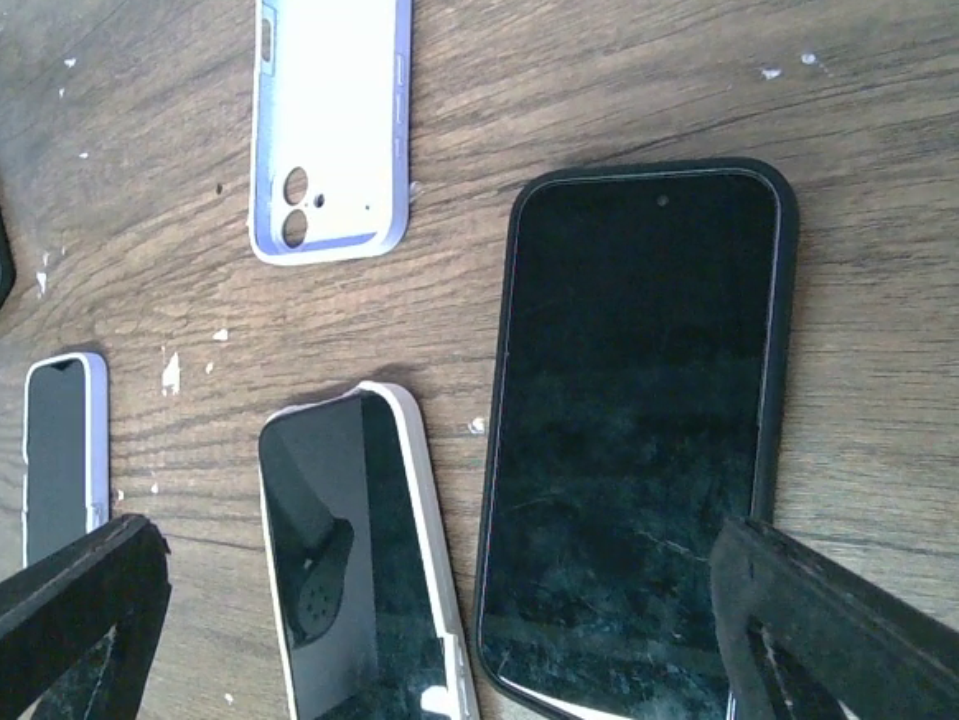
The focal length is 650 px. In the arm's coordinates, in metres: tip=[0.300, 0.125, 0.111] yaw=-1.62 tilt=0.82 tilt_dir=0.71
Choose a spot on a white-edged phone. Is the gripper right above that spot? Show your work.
White-edged phone: at (371, 638)
Where the gripper would land: (641, 492)
Gap right in the picture ≈ -0.092 m
Gap up in the picture ≈ -0.055 m
Picture right, in the arm's axes = (cos(yaw), sin(yaw)) = (cos(-1.62), sin(-1.62)) = (-0.049, -0.999)
Picture up, in the arm's axes = (-sin(yaw), cos(yaw)) = (0.999, -0.049)
Move = gap right × picture right + gap up × picture up = -0.092 × (-0.049, -0.999) + (-0.055) × (0.999, -0.049) = (-0.050, 0.095) m
Target = tip + move = (0.300, 0.125) + (-0.050, 0.095) = (0.250, 0.220) m
Length of the move = √((-0.050)² + 0.095²) = 0.107 m
Lined up (within 0.02 m)? 0.107 ≥ 0.02, so no
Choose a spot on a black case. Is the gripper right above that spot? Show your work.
Black case: at (770, 414)
Where the gripper would land: (641, 492)
Gap right in the picture ≈ 0.031 m
Gap up in the picture ≈ 0.021 m
Picture right, in the arm's axes = (cos(yaw), sin(yaw)) = (cos(-1.62), sin(-1.62)) = (-0.049, -0.999)
Picture up, in the arm's axes = (-sin(yaw), cos(yaw)) = (0.999, -0.049)
Move = gap right × picture right + gap up × picture up = 0.031 × (-0.049, -0.999) + 0.021 × (0.999, -0.049) = (0.019, -0.032) m
Target = tip + move = (0.300, 0.125) + (0.019, -0.032) = (0.319, 0.093) m
Length of the move = √(0.019² + (-0.032)²) = 0.037 m
Lined up (within 0.02 m)? 0.037 ≥ 0.02, so no
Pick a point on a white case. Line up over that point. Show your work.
White case: at (335, 2)
Where the gripper would land: (641, 492)
Gap right in the picture ≈ -0.114 m
Gap up in the picture ≈ 0.181 m
Picture right, in the arm's axes = (cos(yaw), sin(yaw)) = (cos(-1.62), sin(-1.62)) = (-0.049, -0.999)
Picture up, in the arm's axes = (-sin(yaw), cos(yaw)) = (0.999, -0.049)
Move = gap right × picture right + gap up × picture up = -0.114 × (-0.049, -0.999) + 0.181 × (0.999, -0.049) = (0.186, 0.105) m
Target = tip + move = (0.300, 0.125) + (0.186, 0.105) = (0.486, 0.230) m
Length of the move = √(0.186² + 0.105²) = 0.214 m
Already lined up (within 0.02 m)? 0.214 ≥ 0.02, so no
